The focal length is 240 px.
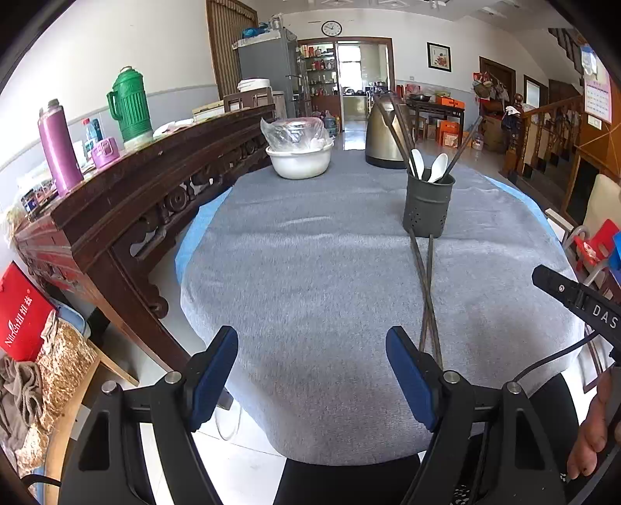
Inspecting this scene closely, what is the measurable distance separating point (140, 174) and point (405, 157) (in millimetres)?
450

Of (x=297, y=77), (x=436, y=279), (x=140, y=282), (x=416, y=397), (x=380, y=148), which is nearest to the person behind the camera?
(x=416, y=397)

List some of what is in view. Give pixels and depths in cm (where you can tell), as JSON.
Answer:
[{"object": "table", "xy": [311, 291], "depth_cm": 29.9}, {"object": "carved wooden sideboard", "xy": [136, 202], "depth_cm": 33.2}, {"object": "dark perforated utensil holder", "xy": [428, 208], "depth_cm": 32.3}, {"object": "gold kettle", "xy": [386, 134]}, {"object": "plastic-wrapped bowl", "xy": [300, 150], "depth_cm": 52.6}]

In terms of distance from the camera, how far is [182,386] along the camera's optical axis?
0.07 m

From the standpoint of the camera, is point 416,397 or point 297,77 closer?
point 416,397

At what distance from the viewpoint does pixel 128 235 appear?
327 millimetres

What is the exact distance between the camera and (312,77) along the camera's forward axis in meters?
3.42

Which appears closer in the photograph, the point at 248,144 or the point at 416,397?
the point at 416,397

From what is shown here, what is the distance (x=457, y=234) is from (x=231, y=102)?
67.83 inches

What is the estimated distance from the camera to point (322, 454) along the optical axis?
0.549ft

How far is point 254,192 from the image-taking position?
0.55m

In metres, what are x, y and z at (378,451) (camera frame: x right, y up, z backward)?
(0.060, -0.163, -0.157)

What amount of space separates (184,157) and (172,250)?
0.21m

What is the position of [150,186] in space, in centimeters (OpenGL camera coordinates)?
(-30.3, 15.2, -35.9)

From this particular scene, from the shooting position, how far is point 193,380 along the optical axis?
0.07 m

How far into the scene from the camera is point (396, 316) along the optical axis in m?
0.26

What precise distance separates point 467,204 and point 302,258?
15.90 inches

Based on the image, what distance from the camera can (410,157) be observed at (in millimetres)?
325
